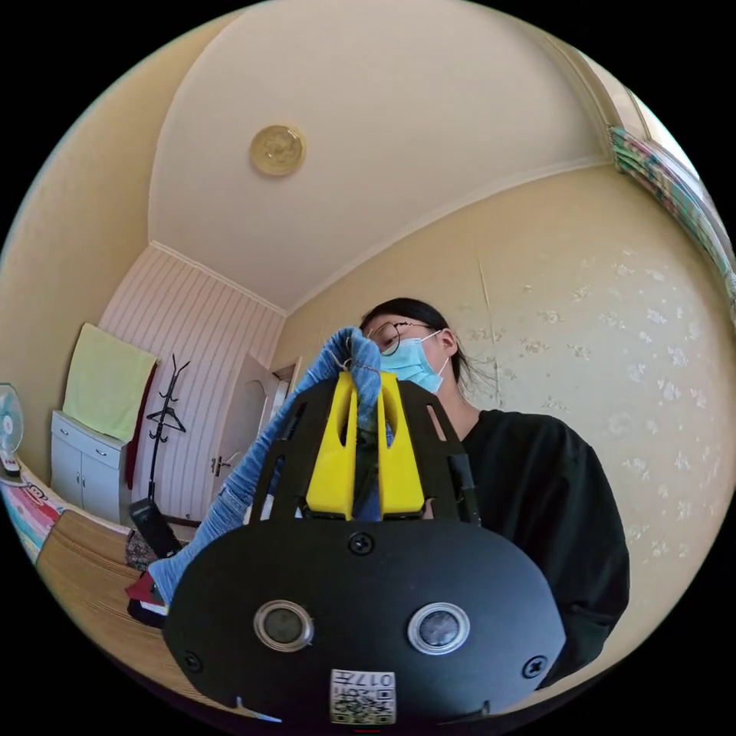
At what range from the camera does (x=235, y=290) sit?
8.544ft

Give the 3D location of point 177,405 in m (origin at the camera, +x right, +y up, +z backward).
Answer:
(-2.191, -0.346, -1.843)

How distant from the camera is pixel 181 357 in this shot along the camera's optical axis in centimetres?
195.8

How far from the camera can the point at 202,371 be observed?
7.042 feet

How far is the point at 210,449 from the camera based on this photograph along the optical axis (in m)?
2.058

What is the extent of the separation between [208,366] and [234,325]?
675 millimetres

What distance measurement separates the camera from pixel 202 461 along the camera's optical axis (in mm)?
1949

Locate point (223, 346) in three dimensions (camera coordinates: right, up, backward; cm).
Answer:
(-190.2, 36.3, -239.3)

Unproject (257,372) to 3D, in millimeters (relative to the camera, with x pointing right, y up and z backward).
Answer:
(-1438, 38, -2530)

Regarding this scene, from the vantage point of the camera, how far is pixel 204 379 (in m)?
2.148

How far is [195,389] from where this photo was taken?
6.720 feet

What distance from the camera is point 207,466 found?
1.978 metres

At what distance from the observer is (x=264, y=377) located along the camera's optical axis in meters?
2.657

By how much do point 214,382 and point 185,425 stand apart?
24.62 inches

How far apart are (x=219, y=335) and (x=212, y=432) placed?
122.4cm
